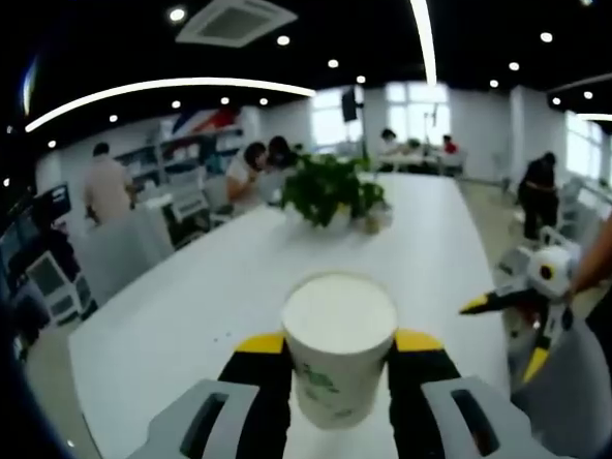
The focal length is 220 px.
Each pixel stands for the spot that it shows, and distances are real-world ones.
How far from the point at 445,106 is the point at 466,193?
2.16m

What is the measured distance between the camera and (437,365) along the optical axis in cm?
5.8

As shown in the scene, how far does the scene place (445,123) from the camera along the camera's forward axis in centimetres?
390.3

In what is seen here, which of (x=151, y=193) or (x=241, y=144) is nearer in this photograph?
(x=151, y=193)

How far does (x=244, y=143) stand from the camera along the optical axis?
5.77 m

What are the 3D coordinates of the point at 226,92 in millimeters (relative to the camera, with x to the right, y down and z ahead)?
(-2300, -3792, 4996)

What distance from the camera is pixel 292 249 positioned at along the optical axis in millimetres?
789

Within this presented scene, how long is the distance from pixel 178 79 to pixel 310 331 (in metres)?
4.04

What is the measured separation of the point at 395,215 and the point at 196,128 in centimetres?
542.3

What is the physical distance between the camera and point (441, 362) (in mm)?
59

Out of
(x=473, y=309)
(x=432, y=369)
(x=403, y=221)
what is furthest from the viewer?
(x=403, y=221)

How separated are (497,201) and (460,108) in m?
2.34

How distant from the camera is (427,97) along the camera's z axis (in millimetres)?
3894

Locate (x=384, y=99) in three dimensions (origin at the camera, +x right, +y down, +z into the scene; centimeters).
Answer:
(180.2, -319.7, 445.6)

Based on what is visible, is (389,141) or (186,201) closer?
(186,201)

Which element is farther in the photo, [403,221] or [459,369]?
[403,221]

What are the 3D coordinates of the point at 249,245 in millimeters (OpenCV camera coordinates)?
(-228, 63, 869)

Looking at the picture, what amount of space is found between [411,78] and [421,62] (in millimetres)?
644

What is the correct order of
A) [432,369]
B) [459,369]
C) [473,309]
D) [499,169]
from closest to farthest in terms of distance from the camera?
[432,369], [473,309], [459,369], [499,169]

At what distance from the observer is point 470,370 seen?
9.85 inches

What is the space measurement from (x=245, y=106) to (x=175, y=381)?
267.59 inches

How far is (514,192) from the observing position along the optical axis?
3.17m

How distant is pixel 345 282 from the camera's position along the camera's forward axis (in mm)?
102
